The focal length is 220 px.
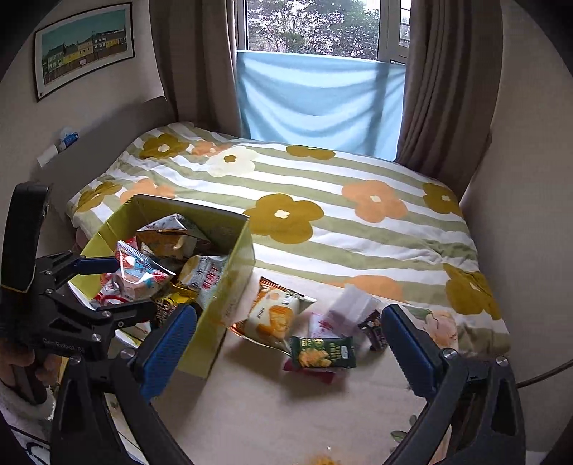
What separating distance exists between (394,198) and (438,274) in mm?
414

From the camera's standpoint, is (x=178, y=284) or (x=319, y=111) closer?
(x=178, y=284)

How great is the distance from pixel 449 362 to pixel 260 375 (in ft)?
0.962

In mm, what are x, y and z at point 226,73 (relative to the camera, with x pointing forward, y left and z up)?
(1030, 375, 1073)

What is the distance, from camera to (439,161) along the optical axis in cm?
101.5

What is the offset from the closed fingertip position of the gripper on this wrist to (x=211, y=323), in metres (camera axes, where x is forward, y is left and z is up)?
(0.130, 0.098, -0.065)

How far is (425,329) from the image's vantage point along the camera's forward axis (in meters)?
0.326

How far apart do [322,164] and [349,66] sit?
69.6cm

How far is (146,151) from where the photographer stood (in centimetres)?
100.7

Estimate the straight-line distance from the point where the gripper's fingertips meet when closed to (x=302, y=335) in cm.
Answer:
23.4

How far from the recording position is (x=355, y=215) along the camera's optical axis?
0.793 meters

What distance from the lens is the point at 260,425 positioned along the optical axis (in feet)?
0.771

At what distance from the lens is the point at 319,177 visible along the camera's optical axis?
3.085ft

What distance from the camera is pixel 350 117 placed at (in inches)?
46.10

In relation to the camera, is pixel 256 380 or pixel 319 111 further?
pixel 319 111

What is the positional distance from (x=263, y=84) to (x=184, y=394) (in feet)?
5.095

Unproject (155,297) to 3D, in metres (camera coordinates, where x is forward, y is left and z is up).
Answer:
(0.298, 0.208, -0.084)

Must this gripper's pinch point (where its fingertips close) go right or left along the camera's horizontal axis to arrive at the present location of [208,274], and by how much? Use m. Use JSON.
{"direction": "left", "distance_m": 0.120}

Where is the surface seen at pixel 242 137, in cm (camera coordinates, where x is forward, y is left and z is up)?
(145.9, 32.1, 78.5)

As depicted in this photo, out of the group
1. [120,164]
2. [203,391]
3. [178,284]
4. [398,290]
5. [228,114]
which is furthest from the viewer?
[228,114]

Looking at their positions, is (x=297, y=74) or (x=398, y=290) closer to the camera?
(x=398, y=290)

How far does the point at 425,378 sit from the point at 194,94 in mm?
1726

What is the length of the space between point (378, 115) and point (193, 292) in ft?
4.523

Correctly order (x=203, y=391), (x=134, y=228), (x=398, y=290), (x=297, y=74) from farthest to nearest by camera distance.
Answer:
(x=297, y=74), (x=398, y=290), (x=134, y=228), (x=203, y=391)

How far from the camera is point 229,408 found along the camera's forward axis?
0.249 m

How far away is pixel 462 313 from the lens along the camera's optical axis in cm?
45.3

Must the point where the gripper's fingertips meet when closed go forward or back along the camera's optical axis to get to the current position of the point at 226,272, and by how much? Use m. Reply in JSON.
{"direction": "forward", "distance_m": 0.145}
